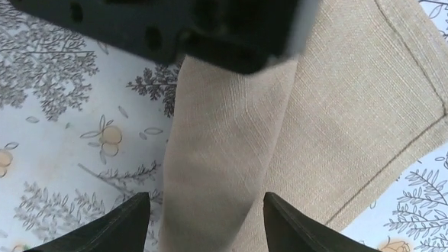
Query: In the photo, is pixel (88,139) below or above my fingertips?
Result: above
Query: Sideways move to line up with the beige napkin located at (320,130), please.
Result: 0.061 m to the right
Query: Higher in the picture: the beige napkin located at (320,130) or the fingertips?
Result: the beige napkin located at (320,130)
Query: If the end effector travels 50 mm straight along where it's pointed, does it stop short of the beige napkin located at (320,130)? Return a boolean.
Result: false
